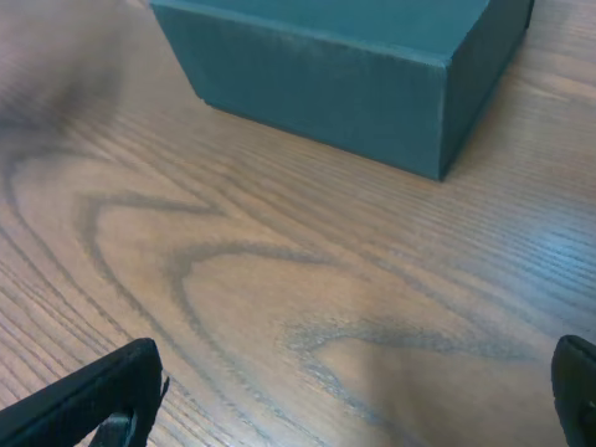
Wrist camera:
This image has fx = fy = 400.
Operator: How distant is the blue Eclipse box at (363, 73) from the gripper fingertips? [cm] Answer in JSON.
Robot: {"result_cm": 15.5}
